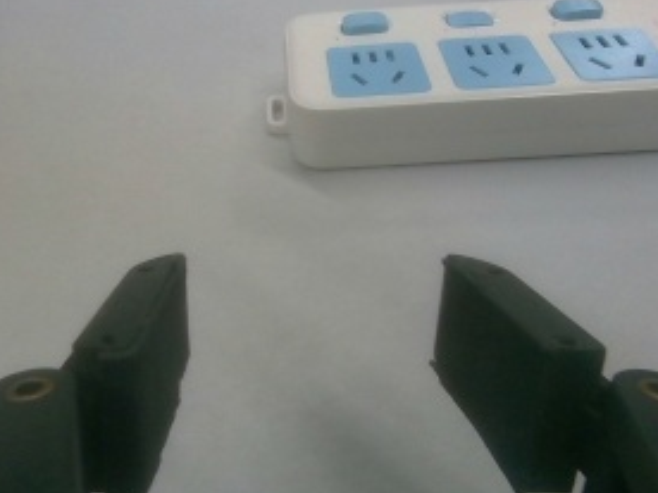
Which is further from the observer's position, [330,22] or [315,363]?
[330,22]

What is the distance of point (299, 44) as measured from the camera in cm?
20.5

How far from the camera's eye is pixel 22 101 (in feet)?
0.749

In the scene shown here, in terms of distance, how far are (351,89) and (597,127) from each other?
0.289ft

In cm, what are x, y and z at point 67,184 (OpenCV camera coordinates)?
(-10.2, -2.4, 19.2)

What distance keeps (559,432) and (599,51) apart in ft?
0.563

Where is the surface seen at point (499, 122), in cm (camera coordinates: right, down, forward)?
(5.8, -4.3, 18.9)

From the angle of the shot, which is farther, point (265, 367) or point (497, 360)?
point (265, 367)

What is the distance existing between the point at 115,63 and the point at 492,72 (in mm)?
177

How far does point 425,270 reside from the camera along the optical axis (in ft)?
0.558

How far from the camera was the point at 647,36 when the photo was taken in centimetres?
20.6

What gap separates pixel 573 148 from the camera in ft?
0.661

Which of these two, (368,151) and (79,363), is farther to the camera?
(368,151)

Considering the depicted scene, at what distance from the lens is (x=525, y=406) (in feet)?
0.247

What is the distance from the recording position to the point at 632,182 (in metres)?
0.198

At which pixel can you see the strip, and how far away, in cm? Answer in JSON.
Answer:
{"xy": [516, 79], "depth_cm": 18.7}

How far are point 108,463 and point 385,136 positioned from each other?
148 millimetres

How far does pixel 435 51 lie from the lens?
200mm
